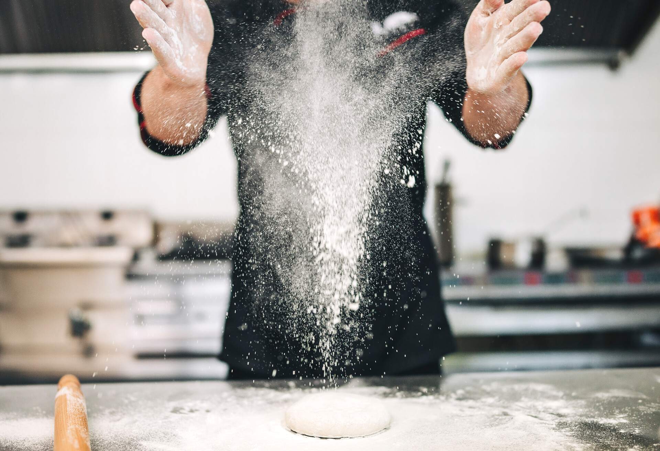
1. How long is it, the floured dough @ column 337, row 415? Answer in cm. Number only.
15.0
